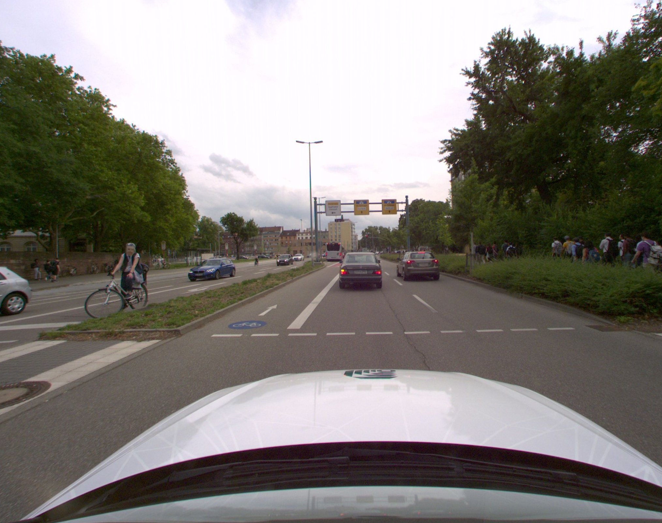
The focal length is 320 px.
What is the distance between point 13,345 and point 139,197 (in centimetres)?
2540

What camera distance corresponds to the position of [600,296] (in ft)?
18.9

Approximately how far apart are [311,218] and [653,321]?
90.6 feet

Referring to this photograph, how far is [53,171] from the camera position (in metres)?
21.5

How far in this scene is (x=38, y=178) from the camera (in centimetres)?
2192

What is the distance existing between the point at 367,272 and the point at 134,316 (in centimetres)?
670

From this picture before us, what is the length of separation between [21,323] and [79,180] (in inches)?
832

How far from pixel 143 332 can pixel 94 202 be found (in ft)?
112

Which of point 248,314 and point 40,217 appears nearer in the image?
point 248,314

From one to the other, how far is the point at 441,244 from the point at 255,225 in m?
42.9

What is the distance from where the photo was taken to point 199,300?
9.76m

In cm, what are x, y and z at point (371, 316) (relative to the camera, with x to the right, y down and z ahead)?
(95, 123, 714)

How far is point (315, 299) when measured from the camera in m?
10.0

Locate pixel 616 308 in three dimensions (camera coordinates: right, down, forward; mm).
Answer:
(5653, 919, 5672)

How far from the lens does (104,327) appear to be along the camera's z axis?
650cm

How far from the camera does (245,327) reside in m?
6.56

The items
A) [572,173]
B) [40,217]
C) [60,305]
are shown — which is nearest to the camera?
[60,305]

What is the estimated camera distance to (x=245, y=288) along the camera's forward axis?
1232cm

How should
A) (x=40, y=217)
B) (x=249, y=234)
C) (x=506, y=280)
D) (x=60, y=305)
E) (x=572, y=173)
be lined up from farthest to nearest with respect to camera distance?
(x=249, y=234)
(x=40, y=217)
(x=572, y=173)
(x=60, y=305)
(x=506, y=280)

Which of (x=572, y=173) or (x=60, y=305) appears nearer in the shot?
(x=60, y=305)

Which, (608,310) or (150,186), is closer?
(608,310)

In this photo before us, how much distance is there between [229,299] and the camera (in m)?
9.72

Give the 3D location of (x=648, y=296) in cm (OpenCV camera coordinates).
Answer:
(636, 70, 568)
